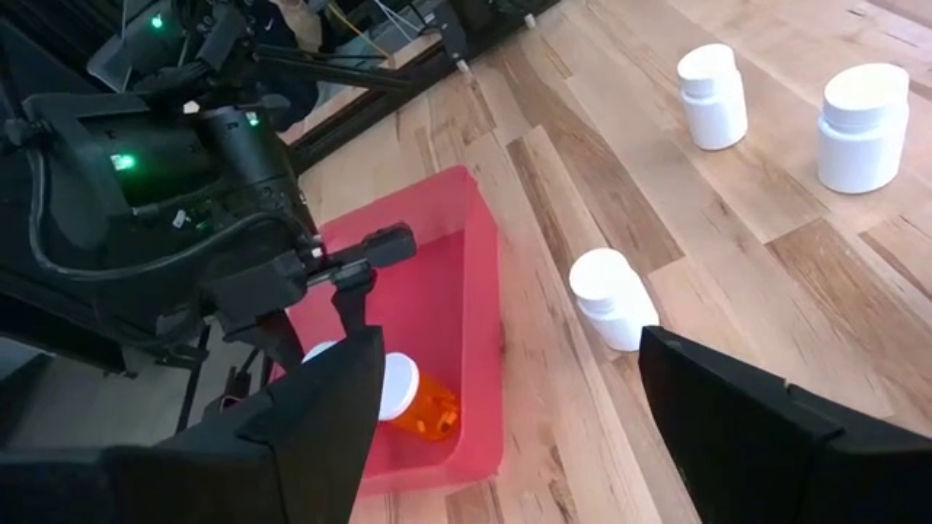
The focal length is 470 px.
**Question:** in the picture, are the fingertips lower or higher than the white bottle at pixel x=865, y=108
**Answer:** lower

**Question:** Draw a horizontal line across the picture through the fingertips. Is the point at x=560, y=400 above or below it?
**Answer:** below

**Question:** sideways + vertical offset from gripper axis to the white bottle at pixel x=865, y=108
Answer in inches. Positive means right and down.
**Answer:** [8, -2]

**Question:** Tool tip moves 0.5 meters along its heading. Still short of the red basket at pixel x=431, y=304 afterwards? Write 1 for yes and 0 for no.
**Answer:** 0

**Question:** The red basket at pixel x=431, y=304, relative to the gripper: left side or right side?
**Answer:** left

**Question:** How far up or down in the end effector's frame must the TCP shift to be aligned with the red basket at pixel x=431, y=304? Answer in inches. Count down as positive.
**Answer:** 5

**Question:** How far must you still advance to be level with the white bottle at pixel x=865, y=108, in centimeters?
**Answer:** 17

